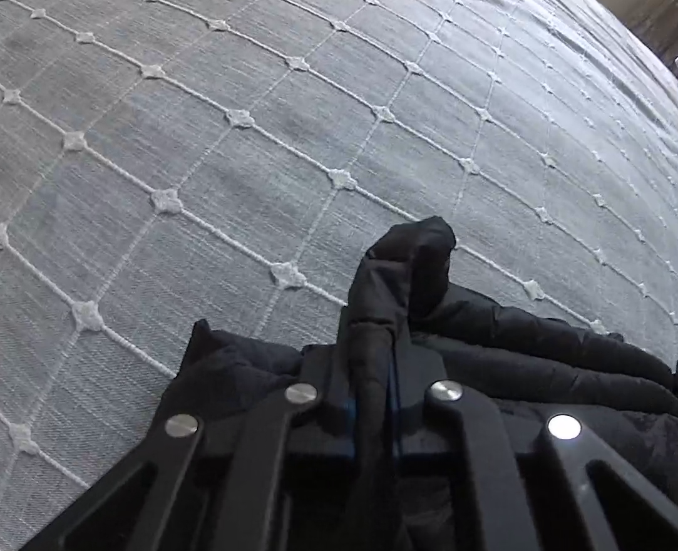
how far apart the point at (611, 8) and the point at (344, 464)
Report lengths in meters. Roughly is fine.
2.60 m
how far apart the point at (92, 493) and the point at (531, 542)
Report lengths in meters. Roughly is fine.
0.07 m
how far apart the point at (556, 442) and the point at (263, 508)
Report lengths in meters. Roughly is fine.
0.05 m
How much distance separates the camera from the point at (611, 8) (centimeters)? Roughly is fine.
141 cm
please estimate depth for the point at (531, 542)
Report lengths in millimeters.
43 mm
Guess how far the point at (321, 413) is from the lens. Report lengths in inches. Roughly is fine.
3 in
